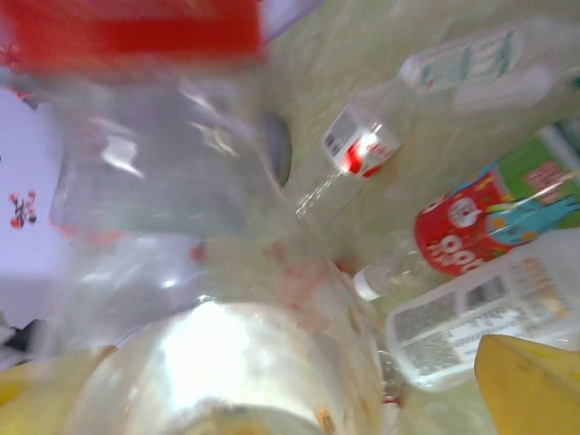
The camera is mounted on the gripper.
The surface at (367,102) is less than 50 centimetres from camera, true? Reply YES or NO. YES.
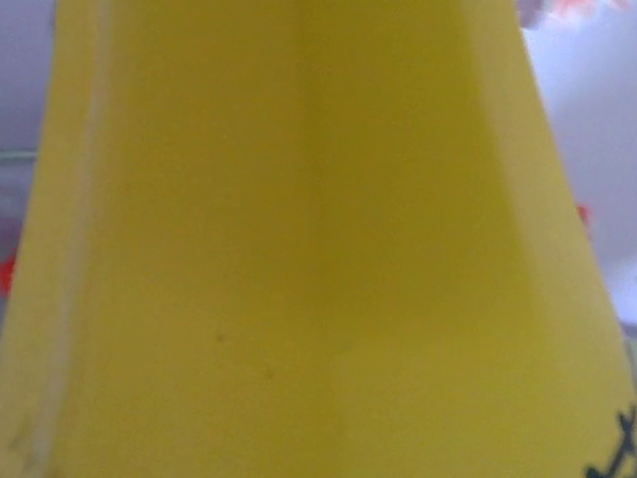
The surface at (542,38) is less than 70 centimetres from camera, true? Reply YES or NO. YES.
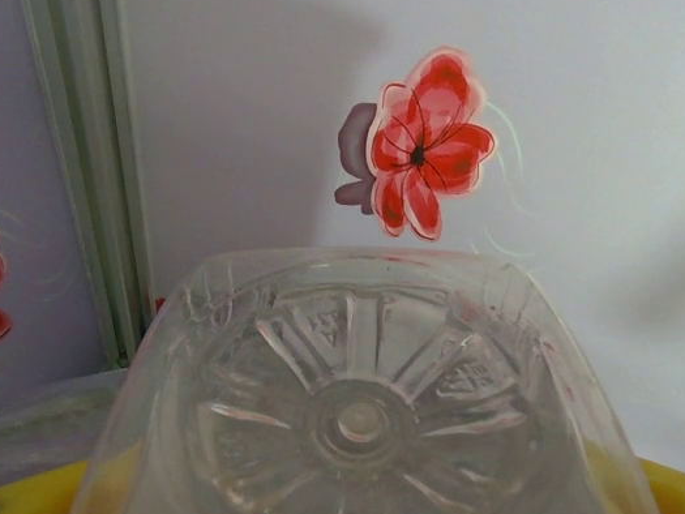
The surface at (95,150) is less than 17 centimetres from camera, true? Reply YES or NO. NO.
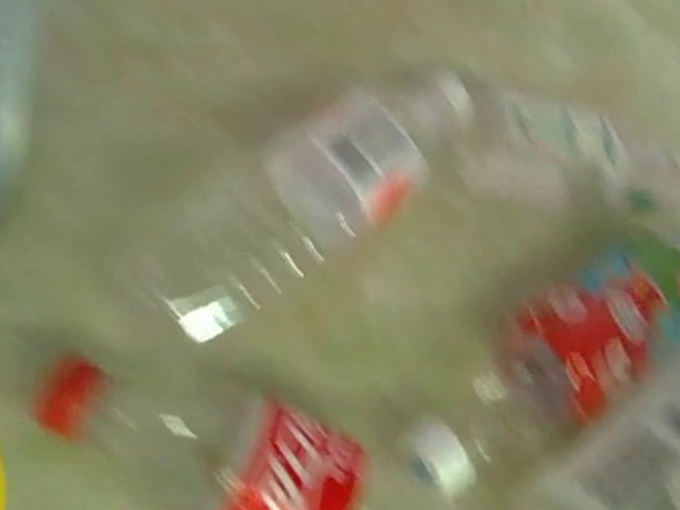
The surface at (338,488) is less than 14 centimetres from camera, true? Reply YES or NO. NO.
